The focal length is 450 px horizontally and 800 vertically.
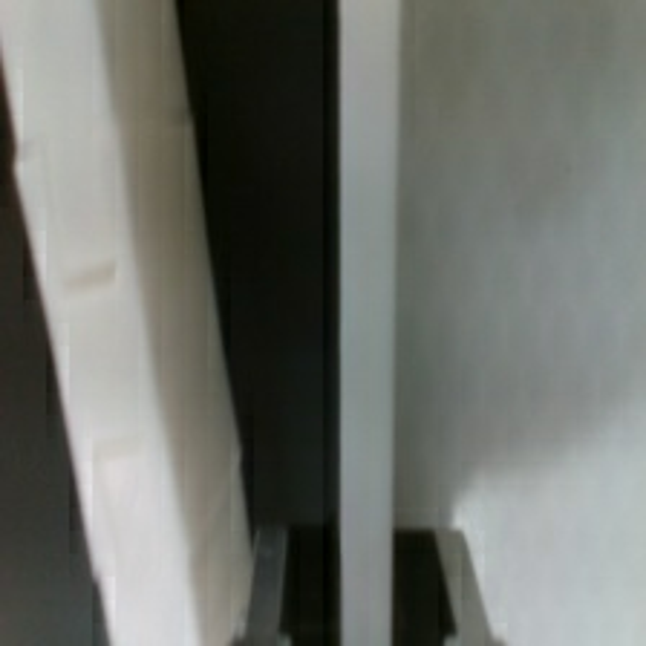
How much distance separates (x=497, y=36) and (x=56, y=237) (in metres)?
0.083

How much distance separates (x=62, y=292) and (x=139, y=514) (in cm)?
2.9

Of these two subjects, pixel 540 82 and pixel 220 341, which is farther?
pixel 220 341

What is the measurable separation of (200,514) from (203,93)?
0.055 m

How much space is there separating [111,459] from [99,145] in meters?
0.036

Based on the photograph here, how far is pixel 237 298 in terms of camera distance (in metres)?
0.114

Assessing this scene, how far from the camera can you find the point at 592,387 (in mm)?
77

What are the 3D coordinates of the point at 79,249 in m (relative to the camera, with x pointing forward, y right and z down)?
(0.089, -0.048, -0.007)

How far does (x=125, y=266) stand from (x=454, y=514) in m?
0.067

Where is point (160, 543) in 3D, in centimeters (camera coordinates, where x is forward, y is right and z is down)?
(9.5, -3.5, 2.6)

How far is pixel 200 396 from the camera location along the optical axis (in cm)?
10.0

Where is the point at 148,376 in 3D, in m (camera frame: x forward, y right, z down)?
(0.090, -0.035, 0.007)

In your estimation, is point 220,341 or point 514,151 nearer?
point 514,151

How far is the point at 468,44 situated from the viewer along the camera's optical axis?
7.3 centimetres

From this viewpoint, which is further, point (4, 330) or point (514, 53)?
point (4, 330)

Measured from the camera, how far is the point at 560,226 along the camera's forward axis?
74 millimetres

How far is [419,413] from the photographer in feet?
0.268

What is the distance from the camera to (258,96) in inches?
4.19

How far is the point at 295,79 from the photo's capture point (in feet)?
0.342

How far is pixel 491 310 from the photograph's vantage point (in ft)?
0.254
